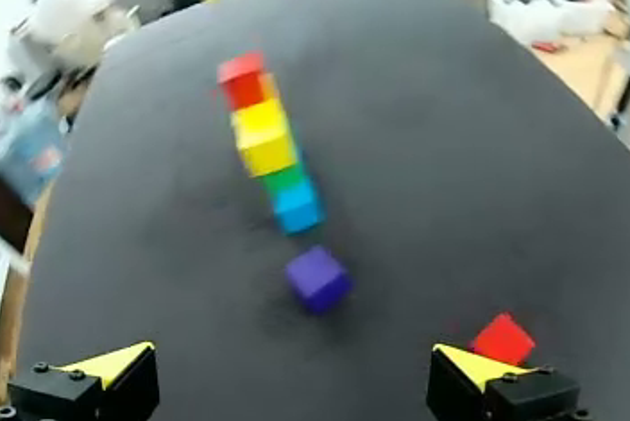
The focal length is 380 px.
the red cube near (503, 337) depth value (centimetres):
19
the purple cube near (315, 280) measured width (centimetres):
4
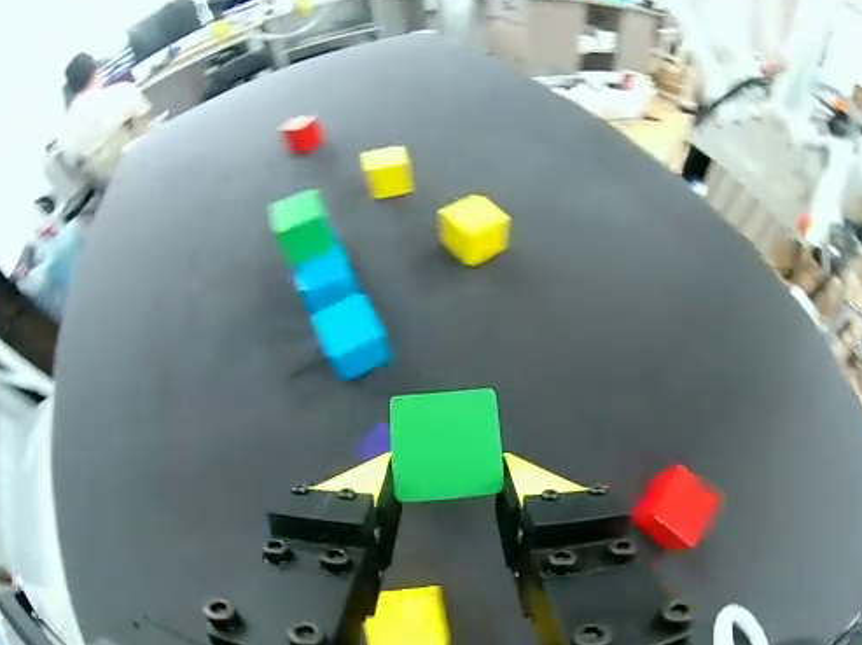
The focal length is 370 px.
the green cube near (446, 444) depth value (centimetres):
10
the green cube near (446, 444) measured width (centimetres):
3
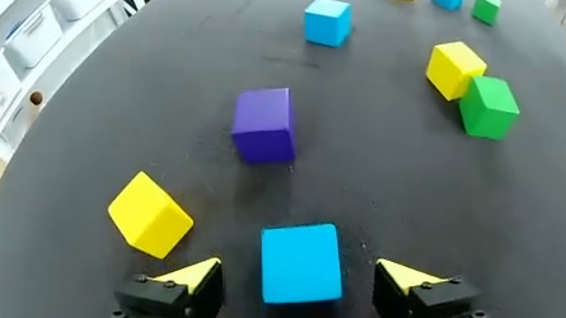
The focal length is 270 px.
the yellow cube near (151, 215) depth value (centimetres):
11
